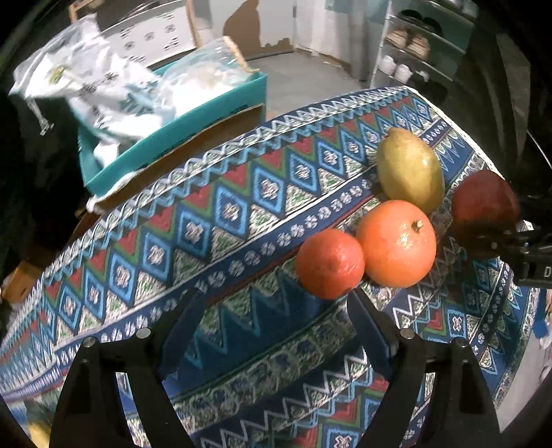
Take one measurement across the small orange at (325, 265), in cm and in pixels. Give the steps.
Actual size ≈ 4.4 cm
Edge pixels: (300, 282), (359, 244)
Apparent size = √((359 - 300)² + (282 - 244)²) = 70 px
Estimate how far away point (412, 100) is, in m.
0.229
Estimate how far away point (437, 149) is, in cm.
21.0
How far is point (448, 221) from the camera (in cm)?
17.3
